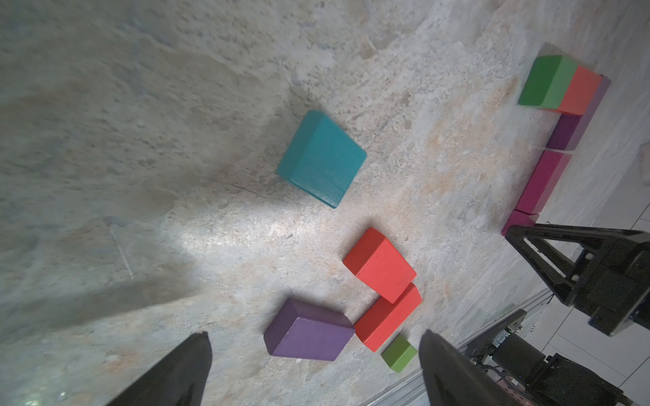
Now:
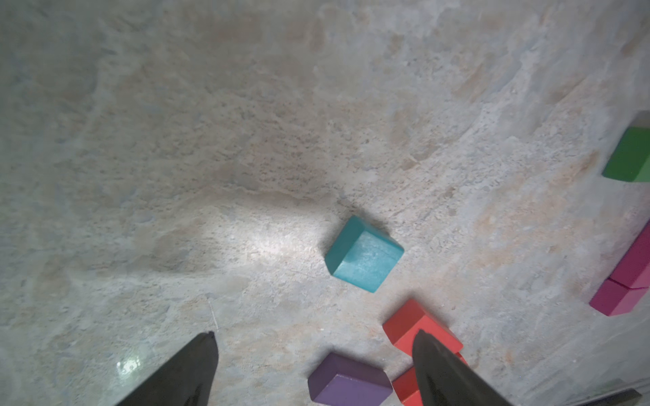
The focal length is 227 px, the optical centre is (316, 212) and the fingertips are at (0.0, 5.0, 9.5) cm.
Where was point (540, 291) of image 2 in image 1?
[471, 220]
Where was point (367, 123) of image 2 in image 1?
out of view
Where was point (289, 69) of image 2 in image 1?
out of view
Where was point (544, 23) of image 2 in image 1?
out of view
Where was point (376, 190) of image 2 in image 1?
[334, 81]
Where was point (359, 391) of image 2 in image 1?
[321, 334]
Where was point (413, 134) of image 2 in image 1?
[372, 10]
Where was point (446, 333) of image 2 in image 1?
[403, 259]
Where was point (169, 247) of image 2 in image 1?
[22, 129]
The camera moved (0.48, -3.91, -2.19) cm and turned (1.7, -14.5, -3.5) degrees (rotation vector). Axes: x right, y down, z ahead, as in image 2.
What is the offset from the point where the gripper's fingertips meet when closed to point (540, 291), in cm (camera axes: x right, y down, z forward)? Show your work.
Same point in image 1: (471, 220)
Lens distortion: small, but non-square pixels can throw off triangulation
Depth by eye ~ 19.4 cm
Right of the camera ~ 19.2 cm
Down from the camera ~ 6.3 cm
From the fingertips = (right, down, depth) - fingertips = (19.2, 6.3, 19.4) - (0.0, 5.0, 9.5) = (19.2, 1.3, 9.9) cm
Would the fingertips close on that exact spot? no
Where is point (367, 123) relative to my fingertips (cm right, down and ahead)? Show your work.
Same point in image 1: out of view, so can't triangulate
Depth by eye ~ 10.3 cm
Right of the camera ~ 2.3 cm
Down from the camera ~ -3.8 cm
From the fingertips = (right, down, depth) - fingertips = (2.3, -3.8, 10.3) - (0.0, 5.0, 9.5) = (2.3, -8.8, 0.8) cm
Would the fingertips close on that exact spot? no
